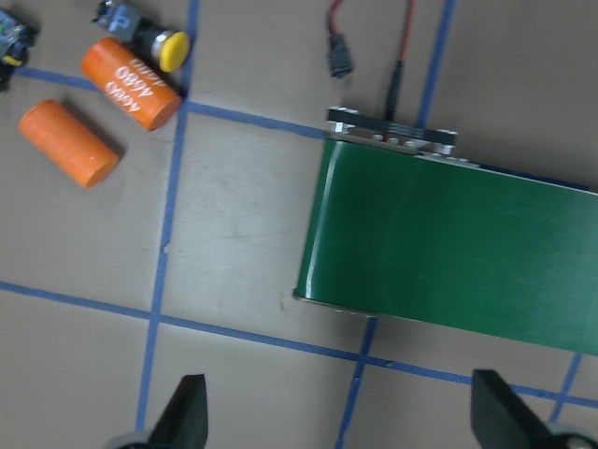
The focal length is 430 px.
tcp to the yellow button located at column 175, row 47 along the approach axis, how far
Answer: About 259 millimeters
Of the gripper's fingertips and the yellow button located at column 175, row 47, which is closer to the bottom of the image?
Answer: The gripper's fingertips
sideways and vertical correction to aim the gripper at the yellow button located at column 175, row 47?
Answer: Left 130 millimeters, then up 193 millimeters
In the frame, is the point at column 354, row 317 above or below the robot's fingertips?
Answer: Above
